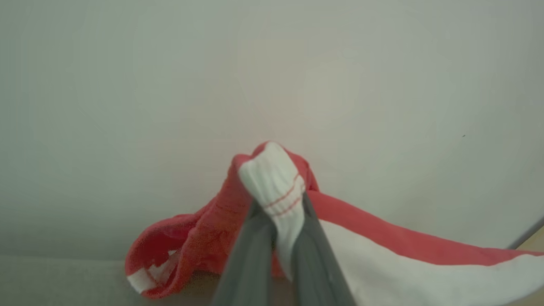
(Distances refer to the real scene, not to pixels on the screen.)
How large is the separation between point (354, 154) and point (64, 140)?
0.355 metres

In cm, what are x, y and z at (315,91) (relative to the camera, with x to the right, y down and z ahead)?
(5.1, -7.3, 30.1)

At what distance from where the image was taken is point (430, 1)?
28.0 centimetres

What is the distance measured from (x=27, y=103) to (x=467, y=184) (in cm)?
69.9

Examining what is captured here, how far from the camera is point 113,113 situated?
0.249m

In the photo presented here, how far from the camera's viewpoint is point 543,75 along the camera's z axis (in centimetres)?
40.7

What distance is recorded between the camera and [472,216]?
0.605 m

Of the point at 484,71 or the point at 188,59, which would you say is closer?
the point at 188,59

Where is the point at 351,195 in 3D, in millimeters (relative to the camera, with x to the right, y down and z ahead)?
(135, 73, 432)

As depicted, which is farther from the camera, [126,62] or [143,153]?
[143,153]

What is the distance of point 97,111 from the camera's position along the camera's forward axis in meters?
0.244

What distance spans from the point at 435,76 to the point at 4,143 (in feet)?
1.651

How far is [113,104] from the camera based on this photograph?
0.803ft

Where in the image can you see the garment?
(405, 268)

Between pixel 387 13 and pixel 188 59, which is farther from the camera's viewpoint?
pixel 387 13

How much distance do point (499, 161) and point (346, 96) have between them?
0.428 metres

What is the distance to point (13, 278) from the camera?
0.152 m

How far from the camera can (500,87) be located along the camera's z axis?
39.2 cm
